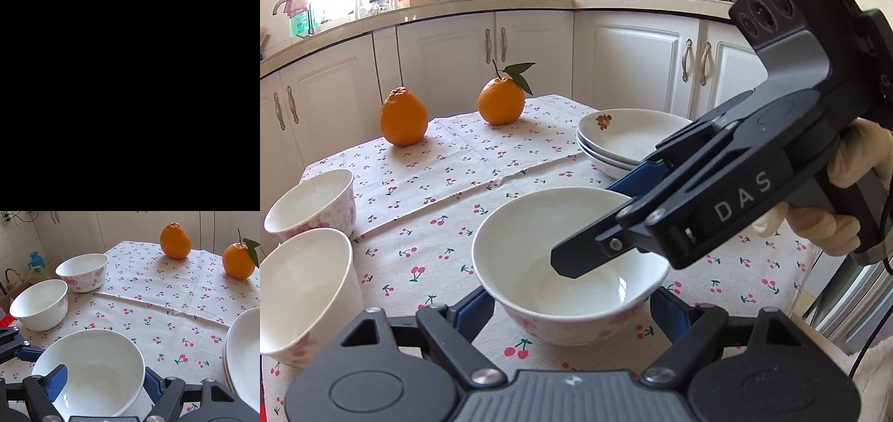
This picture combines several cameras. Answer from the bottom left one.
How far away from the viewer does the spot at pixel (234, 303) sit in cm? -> 28.9
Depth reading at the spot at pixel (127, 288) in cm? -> 35.2
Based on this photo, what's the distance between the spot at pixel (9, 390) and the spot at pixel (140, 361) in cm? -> 10.2
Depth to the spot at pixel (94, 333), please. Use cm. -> 17.0
